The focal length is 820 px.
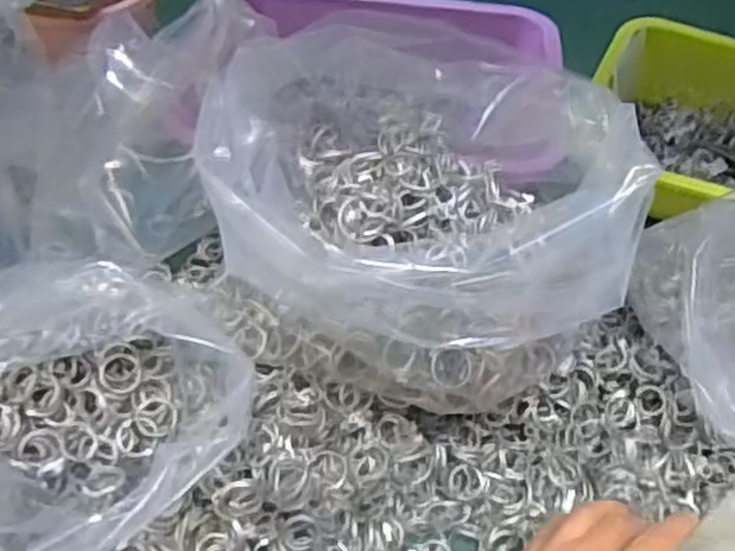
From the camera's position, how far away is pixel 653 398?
478mm

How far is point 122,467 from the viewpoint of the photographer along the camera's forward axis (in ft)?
1.400

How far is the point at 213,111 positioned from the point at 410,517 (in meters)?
0.255

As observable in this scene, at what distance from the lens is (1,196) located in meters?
0.590

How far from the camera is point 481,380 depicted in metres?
0.394

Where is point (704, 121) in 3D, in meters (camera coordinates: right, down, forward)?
(0.297, -0.135, 0.714)

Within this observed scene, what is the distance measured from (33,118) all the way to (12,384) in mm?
256

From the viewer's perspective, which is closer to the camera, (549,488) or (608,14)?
(549,488)

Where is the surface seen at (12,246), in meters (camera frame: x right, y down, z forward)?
(-0.248, -0.020, 0.586)

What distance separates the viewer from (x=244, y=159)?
0.371 meters

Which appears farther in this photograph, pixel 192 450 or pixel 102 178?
pixel 102 178

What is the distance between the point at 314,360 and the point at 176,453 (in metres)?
0.093

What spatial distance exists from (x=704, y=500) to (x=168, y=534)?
290 mm

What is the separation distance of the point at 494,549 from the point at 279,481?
130 mm

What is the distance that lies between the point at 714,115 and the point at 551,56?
155 mm

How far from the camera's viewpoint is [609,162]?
0.372m

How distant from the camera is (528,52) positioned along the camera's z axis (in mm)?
708

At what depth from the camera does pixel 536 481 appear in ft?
1.552

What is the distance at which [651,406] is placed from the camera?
47.9 centimetres

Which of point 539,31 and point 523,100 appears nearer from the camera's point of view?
point 523,100

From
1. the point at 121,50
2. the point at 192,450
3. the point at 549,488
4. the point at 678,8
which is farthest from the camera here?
the point at 678,8

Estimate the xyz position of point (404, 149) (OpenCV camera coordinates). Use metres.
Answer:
(0.019, -0.064, 0.413)

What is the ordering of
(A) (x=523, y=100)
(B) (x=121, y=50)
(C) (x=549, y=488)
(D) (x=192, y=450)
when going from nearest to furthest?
(D) (x=192, y=450) → (A) (x=523, y=100) → (C) (x=549, y=488) → (B) (x=121, y=50)
